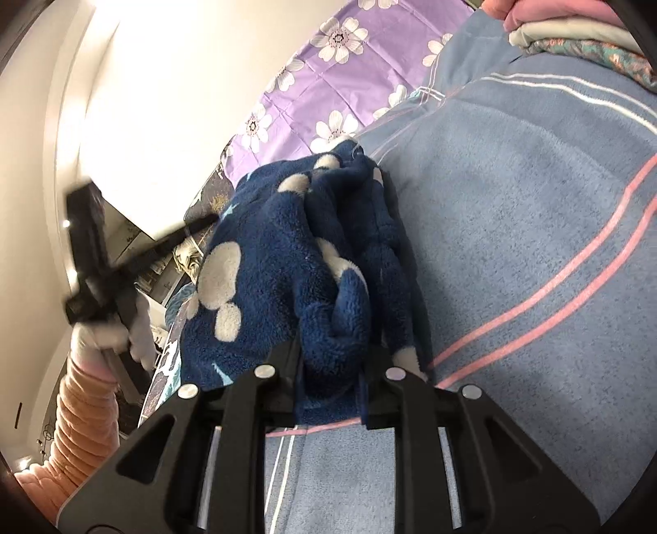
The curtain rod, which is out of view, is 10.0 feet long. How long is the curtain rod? The curtain rod is 10.0 feet long.
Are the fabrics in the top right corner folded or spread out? They are folded and stacked in a pile.
What's the camera depth reading for the garment at (287, 254)? Use a full sentence. The distance from the camera to the garment at (287, 254) is 11.0cm.
Camera distance of the point at (173, 303)? Use a full sentence. The point at (173, 303) is at a depth of 139.2cm.
Say the depth of the bedcover at (534, 246). Use a full sentence. Along the camera's viewing axis, the bedcover at (534, 246) is 8.2cm out.
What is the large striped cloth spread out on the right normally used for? It is normally used to cover a bed.
Please report the distance between the lens and the point at (425, 240). Use a full sentence. The distance from the camera to the point at (425, 240) is 15.1cm.
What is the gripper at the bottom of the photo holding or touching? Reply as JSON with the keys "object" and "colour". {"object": "fuzzy spotted cloth item", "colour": "dark blue with pale spots"}
